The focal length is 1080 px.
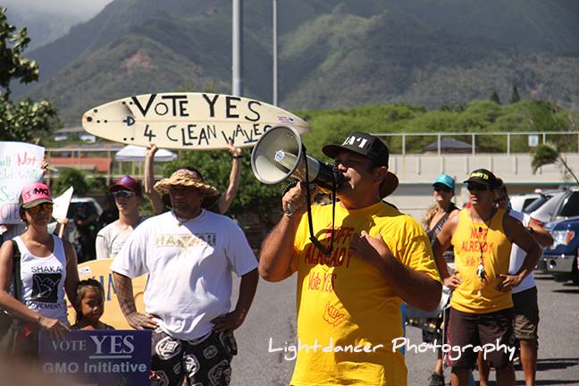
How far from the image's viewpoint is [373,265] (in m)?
4.42

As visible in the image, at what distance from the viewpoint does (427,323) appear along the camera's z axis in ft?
30.5

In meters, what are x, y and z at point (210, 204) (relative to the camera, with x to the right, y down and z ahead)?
(-0.48, 0.07, 6.56)

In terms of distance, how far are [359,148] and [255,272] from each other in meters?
1.70

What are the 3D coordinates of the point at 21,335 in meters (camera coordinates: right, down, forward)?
(-1.52, 0.81, 6.10)

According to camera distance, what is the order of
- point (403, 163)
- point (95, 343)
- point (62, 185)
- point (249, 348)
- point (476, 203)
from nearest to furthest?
point (95, 343), point (476, 203), point (249, 348), point (62, 185), point (403, 163)

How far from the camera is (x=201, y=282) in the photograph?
5.77 metres

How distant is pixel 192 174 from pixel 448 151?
217ft

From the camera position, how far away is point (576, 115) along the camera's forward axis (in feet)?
254

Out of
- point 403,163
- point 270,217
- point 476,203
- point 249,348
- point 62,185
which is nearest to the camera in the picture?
point 476,203

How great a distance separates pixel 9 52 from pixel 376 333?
17752mm

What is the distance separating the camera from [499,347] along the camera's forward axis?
7148 millimetres

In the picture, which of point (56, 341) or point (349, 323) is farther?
point (56, 341)

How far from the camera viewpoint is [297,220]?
4.57 metres

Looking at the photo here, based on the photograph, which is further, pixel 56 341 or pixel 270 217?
pixel 270 217

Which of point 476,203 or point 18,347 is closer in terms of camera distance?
point 18,347

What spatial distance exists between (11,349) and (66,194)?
2.62 m

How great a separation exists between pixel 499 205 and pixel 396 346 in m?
3.93

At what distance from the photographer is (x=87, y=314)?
643 cm

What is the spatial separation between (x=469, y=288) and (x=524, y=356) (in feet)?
3.52

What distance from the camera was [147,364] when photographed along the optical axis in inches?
218

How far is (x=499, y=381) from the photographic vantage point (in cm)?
730

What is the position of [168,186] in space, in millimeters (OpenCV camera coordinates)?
(-676, -37, 6008)
